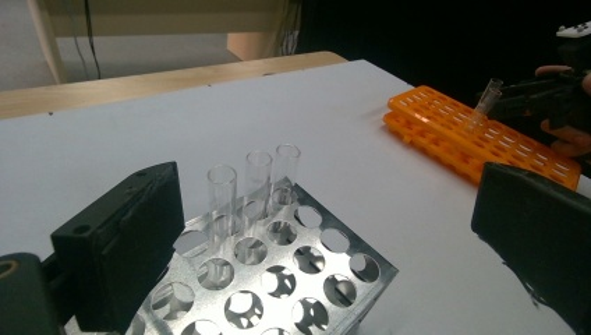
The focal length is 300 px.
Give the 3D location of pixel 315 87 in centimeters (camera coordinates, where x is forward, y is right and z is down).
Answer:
(53.1, 3.8, -13.9)

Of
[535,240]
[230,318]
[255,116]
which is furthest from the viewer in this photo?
[255,116]

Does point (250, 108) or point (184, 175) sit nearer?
point (184, 175)

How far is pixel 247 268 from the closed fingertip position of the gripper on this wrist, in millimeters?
77

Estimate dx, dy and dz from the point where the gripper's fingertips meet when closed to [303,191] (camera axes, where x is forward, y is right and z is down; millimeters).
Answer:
(104, -4, 11)

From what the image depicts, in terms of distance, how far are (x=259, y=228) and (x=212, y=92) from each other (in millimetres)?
314

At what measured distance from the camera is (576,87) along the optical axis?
356 millimetres

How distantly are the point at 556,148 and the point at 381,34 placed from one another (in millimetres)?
1047

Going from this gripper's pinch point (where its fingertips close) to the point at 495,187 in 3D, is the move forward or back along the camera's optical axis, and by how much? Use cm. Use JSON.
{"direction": "back", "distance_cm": 2.9}

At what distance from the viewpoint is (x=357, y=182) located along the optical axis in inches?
13.90

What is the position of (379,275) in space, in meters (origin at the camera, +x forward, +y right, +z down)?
(0.175, 0.050, 0.064)

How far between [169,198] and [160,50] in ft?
7.50

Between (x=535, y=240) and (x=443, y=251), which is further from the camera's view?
(x=443, y=251)

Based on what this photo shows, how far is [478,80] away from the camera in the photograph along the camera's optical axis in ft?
3.35

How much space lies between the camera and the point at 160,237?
0.08m

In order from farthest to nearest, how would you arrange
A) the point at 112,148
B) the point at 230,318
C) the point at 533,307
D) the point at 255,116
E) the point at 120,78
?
1. the point at 120,78
2. the point at 255,116
3. the point at 112,148
4. the point at 533,307
5. the point at 230,318

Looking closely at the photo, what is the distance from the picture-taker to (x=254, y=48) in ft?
6.64

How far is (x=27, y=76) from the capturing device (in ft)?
5.16

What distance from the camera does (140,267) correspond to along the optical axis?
70 millimetres

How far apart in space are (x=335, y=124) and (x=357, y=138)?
0.04 meters

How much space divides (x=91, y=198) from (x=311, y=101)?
0.33 metres

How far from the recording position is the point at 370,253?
0.18 m

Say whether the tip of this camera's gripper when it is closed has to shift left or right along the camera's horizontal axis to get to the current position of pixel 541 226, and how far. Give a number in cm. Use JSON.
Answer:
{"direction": "right", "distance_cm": 4.7}

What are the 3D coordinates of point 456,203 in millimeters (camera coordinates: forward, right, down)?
(360, 195, 44)

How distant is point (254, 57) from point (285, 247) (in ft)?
6.75

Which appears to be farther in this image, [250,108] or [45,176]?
[250,108]

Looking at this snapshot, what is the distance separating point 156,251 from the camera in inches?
3.00
